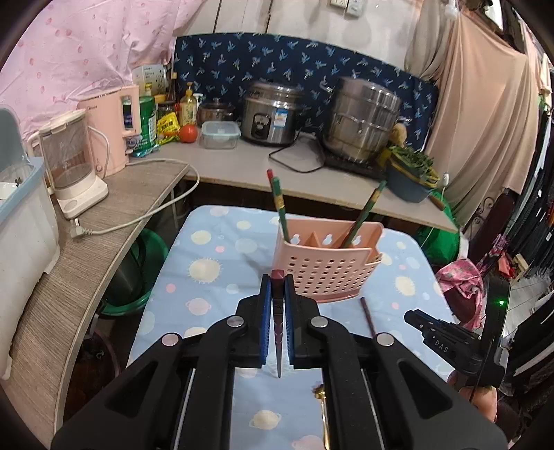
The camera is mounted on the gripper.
[request] By what amount is point (x=258, y=147) deeper than point (x=359, y=312) (cm)?
[reply] 45.4 centimeters
[request] Point (x=385, y=301): how much farther than the pink holder at pixel (x=325, y=267) (cm)?
[reply] 8.2 centimeters
[request] Tell me if the dark red chopstick at pixel (x=278, y=312) is nearer to the camera than 7.8 centimeters.
[reply] no
[request] Which has the larger depth value, point (x=142, y=269) or point (x=372, y=79)?
[reply] point (x=372, y=79)
